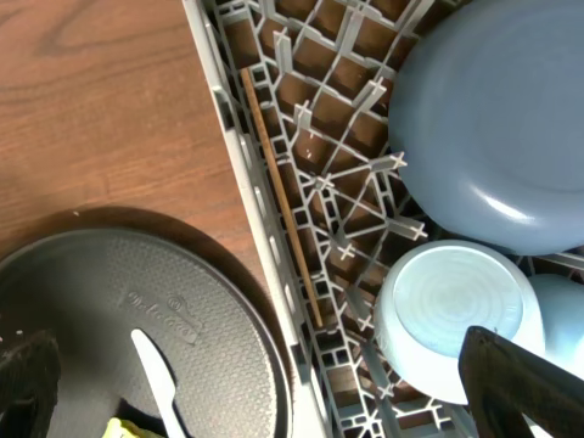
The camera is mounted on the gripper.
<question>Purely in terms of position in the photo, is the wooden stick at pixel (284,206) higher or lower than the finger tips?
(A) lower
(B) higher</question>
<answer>B</answer>
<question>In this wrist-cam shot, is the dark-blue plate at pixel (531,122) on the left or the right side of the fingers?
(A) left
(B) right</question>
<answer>B</answer>
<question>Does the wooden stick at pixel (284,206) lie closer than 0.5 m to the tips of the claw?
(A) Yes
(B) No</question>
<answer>A</answer>
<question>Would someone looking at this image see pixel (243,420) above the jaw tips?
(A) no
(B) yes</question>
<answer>A</answer>
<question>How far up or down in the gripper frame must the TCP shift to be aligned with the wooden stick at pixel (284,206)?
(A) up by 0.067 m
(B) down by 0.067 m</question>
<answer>B</answer>
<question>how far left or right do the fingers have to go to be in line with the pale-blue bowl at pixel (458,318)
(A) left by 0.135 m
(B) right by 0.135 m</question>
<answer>B</answer>
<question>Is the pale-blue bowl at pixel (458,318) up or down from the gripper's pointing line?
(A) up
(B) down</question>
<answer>B</answer>
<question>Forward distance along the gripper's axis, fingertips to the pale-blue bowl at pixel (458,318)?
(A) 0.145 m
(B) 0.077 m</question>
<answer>A</answer>
